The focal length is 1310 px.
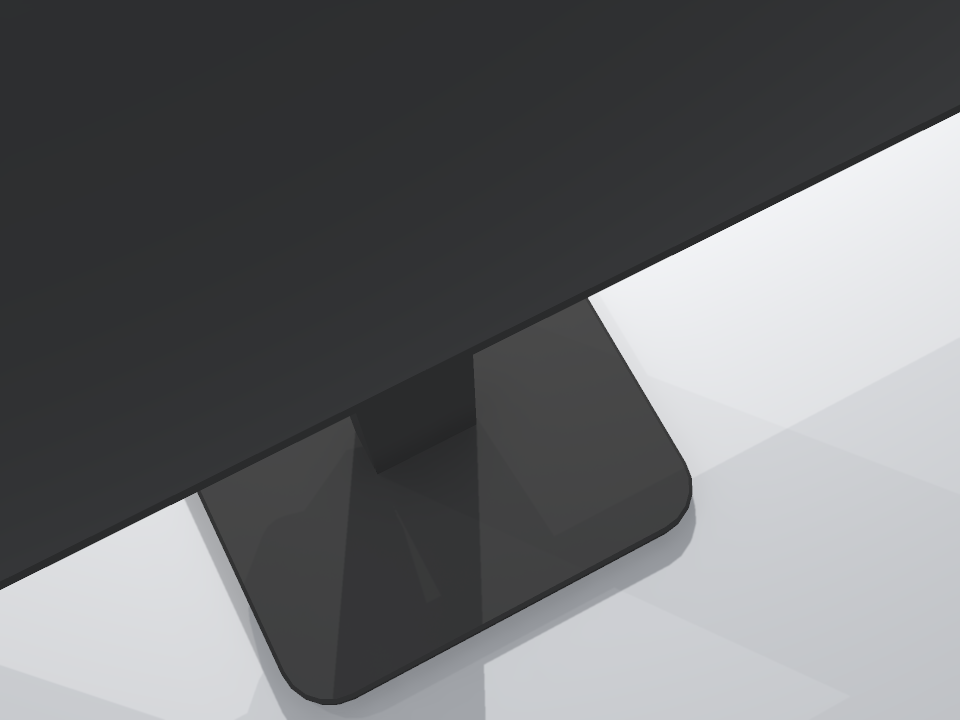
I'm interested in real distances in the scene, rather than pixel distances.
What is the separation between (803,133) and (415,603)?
0.941 ft

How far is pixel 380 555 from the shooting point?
63.0 centimetres

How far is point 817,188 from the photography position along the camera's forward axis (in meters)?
0.70

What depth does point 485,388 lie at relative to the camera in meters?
0.66

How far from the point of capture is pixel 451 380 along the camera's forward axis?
0.57 meters

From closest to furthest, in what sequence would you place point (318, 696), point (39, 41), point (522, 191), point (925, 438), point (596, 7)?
point (39, 41)
point (596, 7)
point (522, 191)
point (318, 696)
point (925, 438)

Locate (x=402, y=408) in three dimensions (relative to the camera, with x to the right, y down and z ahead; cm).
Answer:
(-3.4, 2.1, 56.9)

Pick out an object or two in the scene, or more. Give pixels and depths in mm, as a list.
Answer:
- monitor (378,254): 391 mm

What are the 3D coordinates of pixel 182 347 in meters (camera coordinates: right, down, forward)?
(-0.087, -0.004, 0.382)

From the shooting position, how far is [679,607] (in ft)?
2.07

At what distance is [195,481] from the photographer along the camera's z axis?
49.0 centimetres

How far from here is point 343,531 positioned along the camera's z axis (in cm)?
63.4

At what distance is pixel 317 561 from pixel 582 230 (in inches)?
9.88

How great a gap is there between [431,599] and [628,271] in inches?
7.78

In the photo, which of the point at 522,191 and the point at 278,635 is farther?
the point at 278,635

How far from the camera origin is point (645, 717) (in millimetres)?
613

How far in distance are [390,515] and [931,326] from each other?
295 mm

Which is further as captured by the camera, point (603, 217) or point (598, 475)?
point (598, 475)
